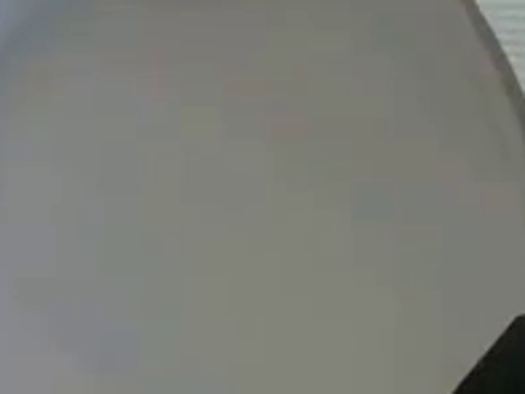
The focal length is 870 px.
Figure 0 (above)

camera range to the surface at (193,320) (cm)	15.6
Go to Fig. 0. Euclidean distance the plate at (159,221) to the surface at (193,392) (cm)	3.0
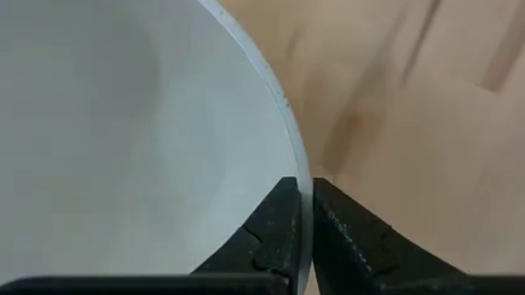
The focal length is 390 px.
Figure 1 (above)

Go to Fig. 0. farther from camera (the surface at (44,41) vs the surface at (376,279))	surface at (44,41)
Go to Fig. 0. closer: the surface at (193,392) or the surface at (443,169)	surface at (443,169)
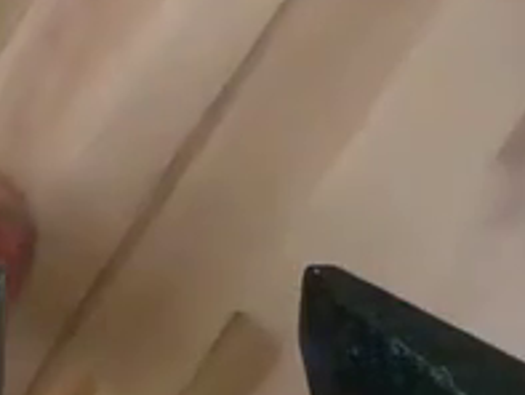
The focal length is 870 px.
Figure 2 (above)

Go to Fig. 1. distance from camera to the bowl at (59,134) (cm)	14.8
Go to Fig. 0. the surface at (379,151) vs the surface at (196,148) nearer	surface at (379,151)
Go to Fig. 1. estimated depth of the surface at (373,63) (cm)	17.7
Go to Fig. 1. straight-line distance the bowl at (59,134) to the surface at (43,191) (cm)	2.3
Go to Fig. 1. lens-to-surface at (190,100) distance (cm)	14.1
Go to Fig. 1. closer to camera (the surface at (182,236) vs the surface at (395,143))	surface at (182,236)
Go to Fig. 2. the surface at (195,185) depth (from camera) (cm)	32.7
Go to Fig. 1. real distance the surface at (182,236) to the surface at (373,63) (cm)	11.1
